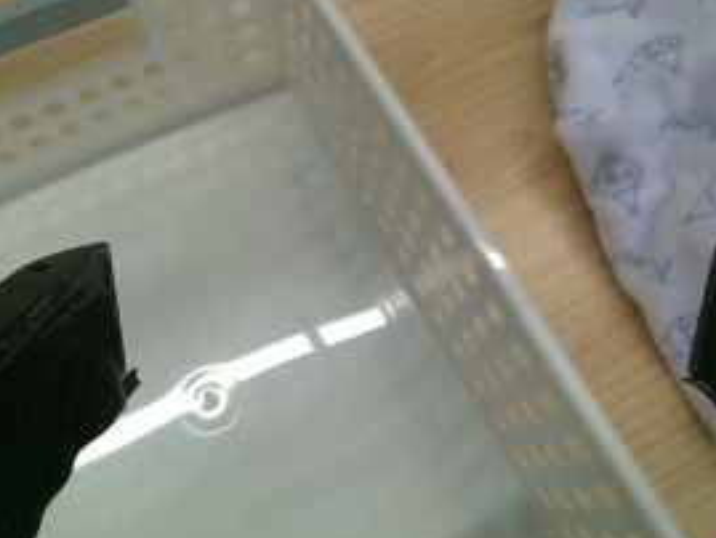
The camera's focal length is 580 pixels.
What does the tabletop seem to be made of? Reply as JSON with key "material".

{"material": "wood or wood-look laminate"}

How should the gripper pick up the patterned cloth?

Pinch a fold and lift gently.

Straight-line distance, the basket near (408,225) to point (661,46) in cm?

13.9 centimeters

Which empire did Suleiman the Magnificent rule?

The Ottoman Empire

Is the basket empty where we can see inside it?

Yes, nothing is lying in the visible part of it.

